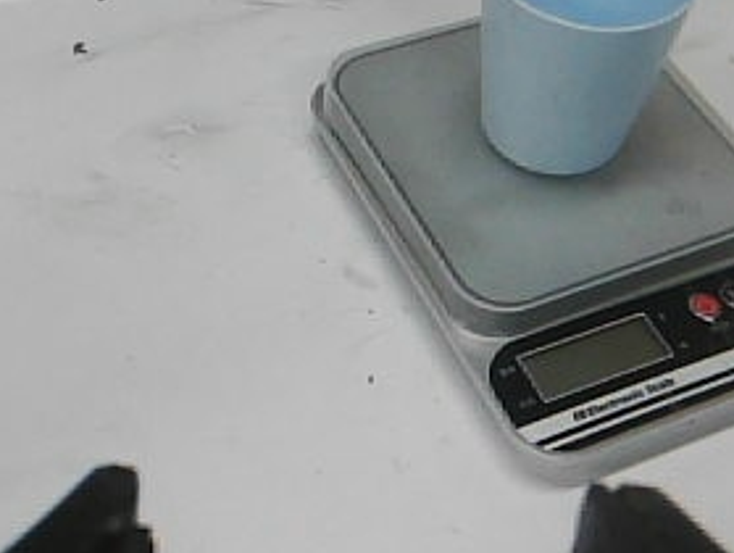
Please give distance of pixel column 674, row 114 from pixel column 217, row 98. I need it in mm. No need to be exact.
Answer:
194
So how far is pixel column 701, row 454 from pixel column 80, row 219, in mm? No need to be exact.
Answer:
253
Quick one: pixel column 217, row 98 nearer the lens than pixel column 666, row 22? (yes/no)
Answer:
no
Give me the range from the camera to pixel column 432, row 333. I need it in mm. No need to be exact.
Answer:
485
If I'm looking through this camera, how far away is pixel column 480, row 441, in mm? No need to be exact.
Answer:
455
